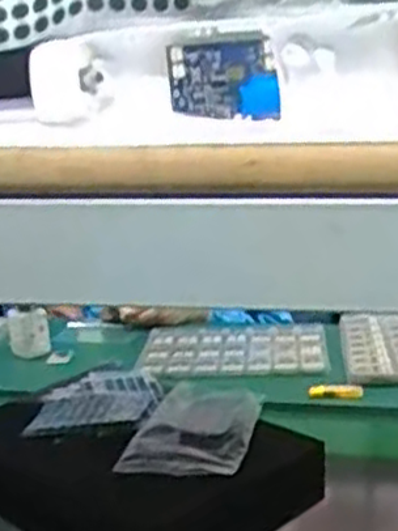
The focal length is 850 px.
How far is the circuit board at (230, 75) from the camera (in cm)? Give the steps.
Edges: (168, 75), (278, 75)
True span: about 5.6 cm
Span in the image = 278 - 168 = 110 px
Depth = focal length * true span / span in the image = 850 * 5.6 / 110 = 43.3 cm
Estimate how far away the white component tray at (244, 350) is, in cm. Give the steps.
Edges: (139, 353), (327, 348)
True span: about 33.2 cm
Span in the image = sqrt((327 - 139)^2 + (353 - 348)^2) = 188 px
Depth = focal length * true span / span in the image = 850 * 33.2 / 188 = 150.1 cm
